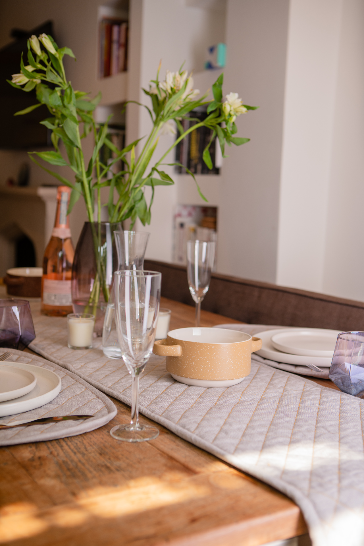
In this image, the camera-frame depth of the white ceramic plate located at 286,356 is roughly 1.45 m.
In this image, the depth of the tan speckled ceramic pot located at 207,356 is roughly 1.28 m.
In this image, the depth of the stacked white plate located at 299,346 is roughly 1.55 m.
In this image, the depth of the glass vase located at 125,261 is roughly 1.49 m.
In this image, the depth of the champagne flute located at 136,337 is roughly 1.11 m.
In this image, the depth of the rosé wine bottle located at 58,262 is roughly 1.85 m.
